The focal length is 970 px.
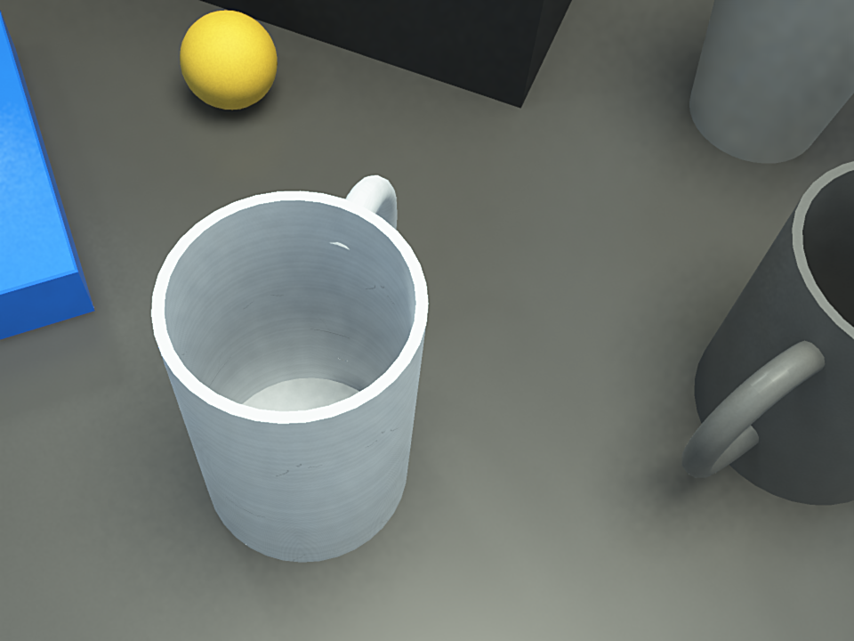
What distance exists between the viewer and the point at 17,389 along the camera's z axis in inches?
13.48

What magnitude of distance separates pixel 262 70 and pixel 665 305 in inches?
7.36

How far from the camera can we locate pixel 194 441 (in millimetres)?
269

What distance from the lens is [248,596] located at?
0.310 metres

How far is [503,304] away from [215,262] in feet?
0.456

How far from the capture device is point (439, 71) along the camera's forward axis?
0.429m

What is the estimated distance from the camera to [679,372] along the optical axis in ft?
1.194

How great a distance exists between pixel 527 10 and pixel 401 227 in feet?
0.325

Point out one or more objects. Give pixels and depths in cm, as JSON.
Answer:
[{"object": "mug", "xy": [817, 350], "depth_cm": 27.6}]

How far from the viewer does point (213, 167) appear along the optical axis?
0.400 metres

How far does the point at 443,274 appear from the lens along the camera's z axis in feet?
1.246

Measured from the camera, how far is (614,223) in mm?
399

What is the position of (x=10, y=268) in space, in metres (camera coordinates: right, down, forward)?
(-0.144, -0.018, 0.336)

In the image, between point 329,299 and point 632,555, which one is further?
point 632,555

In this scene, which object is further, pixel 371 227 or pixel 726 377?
pixel 726 377

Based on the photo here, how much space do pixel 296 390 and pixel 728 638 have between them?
167mm

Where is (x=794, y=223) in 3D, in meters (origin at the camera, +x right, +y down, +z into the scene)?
(0.108, -0.028, 0.284)

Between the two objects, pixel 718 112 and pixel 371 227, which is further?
pixel 718 112
